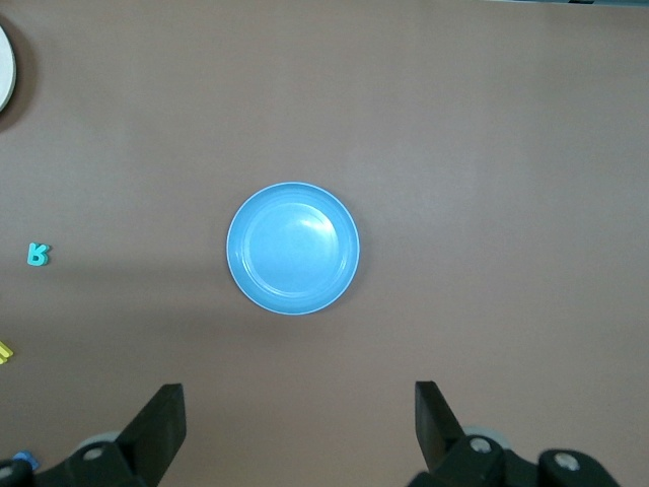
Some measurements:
Looking at the image, is the blue plate @ (292, 249) situated on the gripper's left or right?
Answer: left
What's the approach-axis offset to the blue plate @ (292, 249) from the fingertips? Report lengths in millimetres.
Answer: roughly 440 millimeters
Is the blue plate @ (292, 249) higher or lower than the gripper's aim point in the wrist camera, and by what distance? Report lengths in millimetres.
Answer: 3 millimeters up
